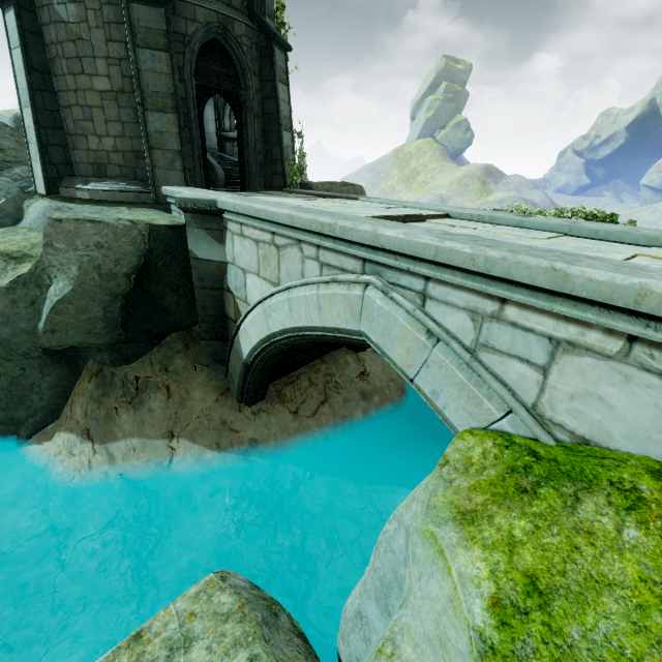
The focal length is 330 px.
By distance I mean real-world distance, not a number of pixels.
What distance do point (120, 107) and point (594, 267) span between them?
1036 cm

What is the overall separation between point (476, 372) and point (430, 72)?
3071 inches

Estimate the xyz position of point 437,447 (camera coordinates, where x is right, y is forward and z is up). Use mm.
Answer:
(2658, 8297, -2917)

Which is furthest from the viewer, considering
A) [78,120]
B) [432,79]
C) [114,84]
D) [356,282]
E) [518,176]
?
[432,79]

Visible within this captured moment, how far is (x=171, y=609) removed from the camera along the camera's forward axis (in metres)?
3.74

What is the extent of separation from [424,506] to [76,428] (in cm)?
744

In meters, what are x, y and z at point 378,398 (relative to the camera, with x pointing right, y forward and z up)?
(1.28, 8.98, -1.84)

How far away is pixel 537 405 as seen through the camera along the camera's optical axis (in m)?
2.66

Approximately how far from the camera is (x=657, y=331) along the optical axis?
6.47ft

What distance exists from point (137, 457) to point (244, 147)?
8725 millimetres

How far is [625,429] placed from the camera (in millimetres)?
2238

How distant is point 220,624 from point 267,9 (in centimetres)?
1295

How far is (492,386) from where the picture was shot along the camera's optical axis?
109 inches

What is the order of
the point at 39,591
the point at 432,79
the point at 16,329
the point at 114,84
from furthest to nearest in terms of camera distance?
1. the point at 432,79
2. the point at 114,84
3. the point at 16,329
4. the point at 39,591

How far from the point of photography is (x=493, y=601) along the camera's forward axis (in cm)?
197

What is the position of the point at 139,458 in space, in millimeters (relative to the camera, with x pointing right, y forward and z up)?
(-3988, 6879, -2655)

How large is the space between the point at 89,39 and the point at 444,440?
12742 mm

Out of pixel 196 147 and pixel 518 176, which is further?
pixel 518 176

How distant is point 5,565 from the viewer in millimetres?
5832

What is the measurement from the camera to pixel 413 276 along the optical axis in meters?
3.26

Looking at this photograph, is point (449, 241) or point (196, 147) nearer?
point (449, 241)

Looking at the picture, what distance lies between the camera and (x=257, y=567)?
597cm

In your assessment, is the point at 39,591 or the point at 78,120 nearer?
the point at 39,591
